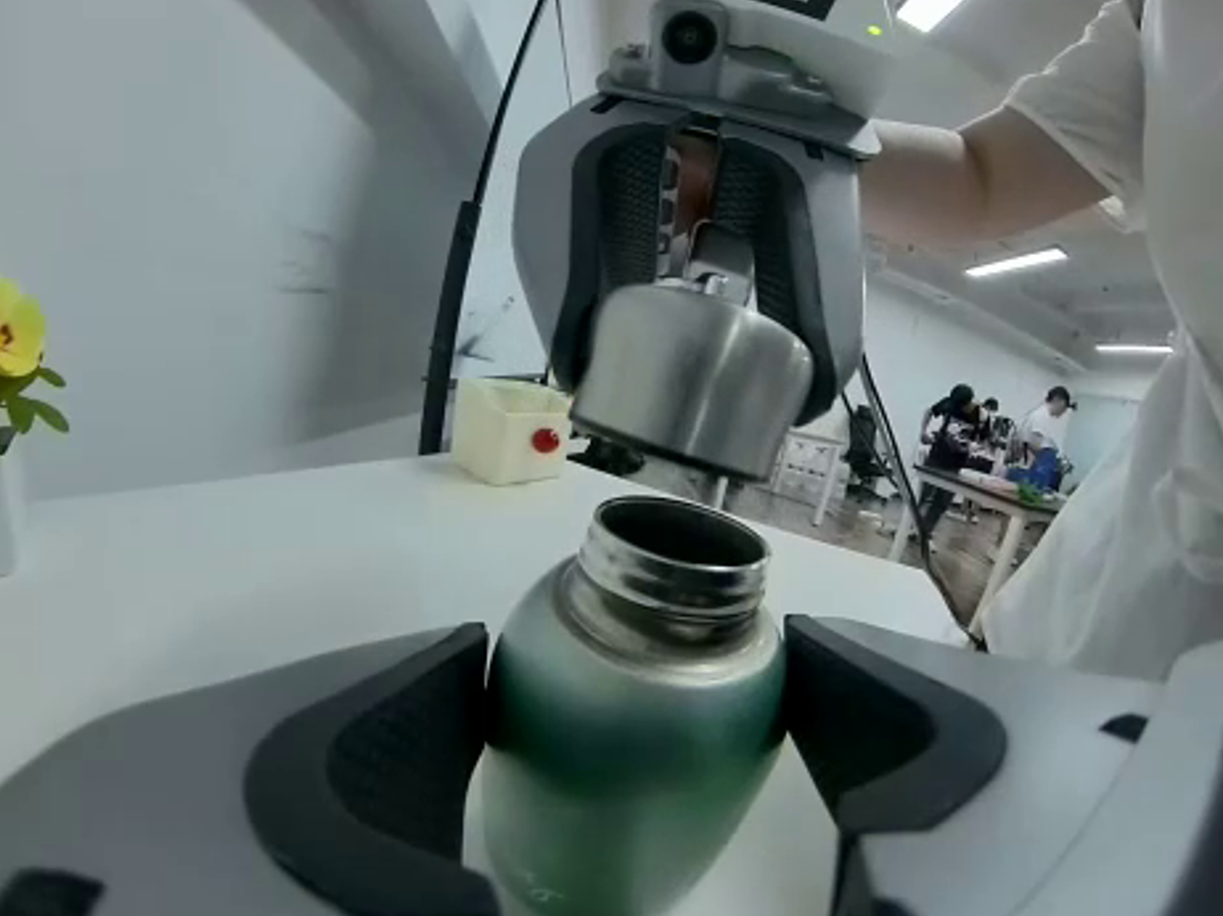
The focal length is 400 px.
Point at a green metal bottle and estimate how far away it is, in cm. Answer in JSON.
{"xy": [626, 763], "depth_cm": 6.7}
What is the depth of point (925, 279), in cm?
440.1
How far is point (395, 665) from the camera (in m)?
0.070
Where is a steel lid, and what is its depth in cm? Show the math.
Position in the image: (692, 369)
Edges: (668, 456), (720, 300)
Span in the image = √((720 − 668)² + (456 − 300)²) = 164 px
True span ≈ 3.1 cm
Distance from the camera = focal length × true span / span in the image = 400 × 3.1 / 164 = 7.6 cm
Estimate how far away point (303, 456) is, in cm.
69.4
